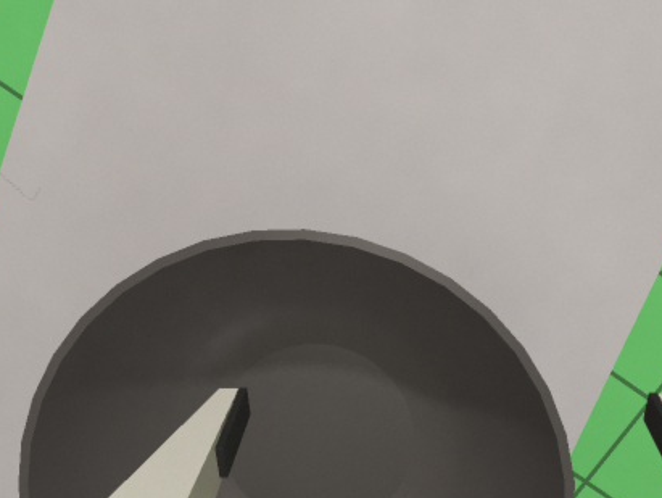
[INFO] distance camera to the bowl at (342, 439): 229 millimetres
[INFO] distance camera to the spot at pixel (463, 334): 190 millimetres
[INFO] distance camera to the spot at pixel (363, 157): 215 millimetres
[INFO] distance camera to the spot at pixel (13, 66): 229 millimetres
[INFO] distance camera to the spot at pixel (318, 89): 213 millimetres
[INFO] distance camera to the spot at pixel (174, 402): 228 millimetres
[INFO] the spot at pixel (348, 274) depth estimate: 196 millimetres
